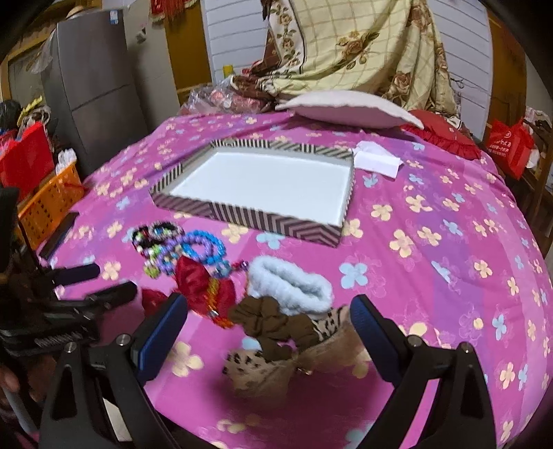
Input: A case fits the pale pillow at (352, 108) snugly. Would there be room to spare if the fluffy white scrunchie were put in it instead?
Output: yes
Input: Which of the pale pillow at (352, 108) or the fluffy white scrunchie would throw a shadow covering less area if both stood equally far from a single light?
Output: the fluffy white scrunchie
